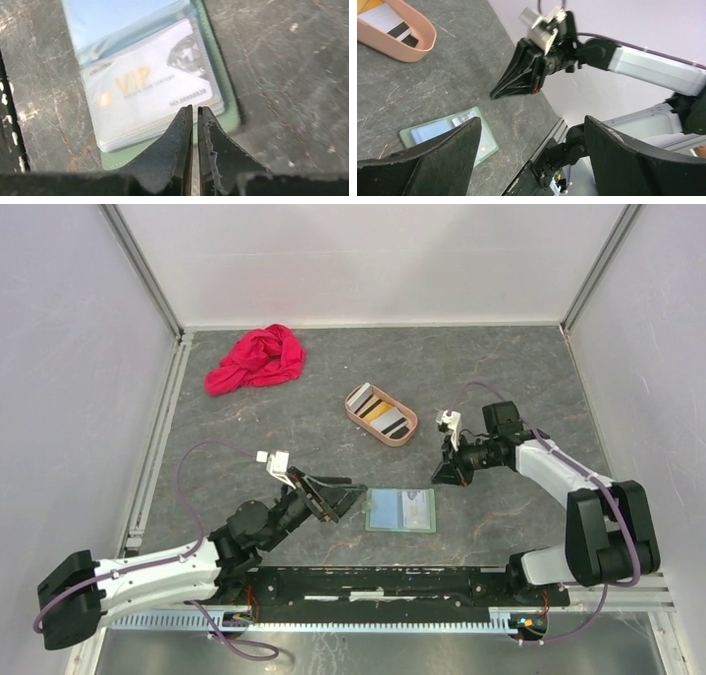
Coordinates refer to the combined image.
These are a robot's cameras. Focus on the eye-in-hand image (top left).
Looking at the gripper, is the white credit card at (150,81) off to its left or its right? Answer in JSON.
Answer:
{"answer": "left"}
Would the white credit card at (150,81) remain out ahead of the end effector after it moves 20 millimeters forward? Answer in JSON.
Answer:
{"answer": true}
